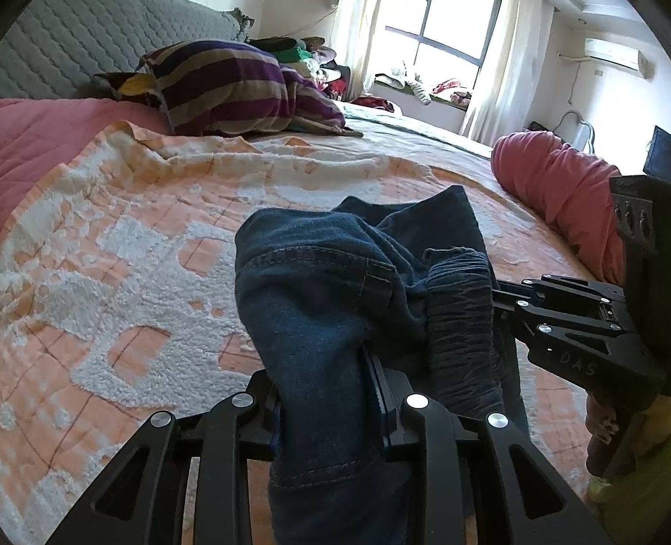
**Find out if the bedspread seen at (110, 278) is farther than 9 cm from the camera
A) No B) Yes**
B)

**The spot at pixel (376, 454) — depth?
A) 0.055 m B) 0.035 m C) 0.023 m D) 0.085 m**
D)

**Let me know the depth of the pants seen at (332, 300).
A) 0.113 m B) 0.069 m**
A)

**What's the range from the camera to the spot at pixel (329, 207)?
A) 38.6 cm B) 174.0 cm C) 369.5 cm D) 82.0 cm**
A)

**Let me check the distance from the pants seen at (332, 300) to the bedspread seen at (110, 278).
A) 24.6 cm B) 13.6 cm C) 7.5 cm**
A)

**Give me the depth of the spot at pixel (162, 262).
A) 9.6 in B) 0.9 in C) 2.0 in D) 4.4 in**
A)

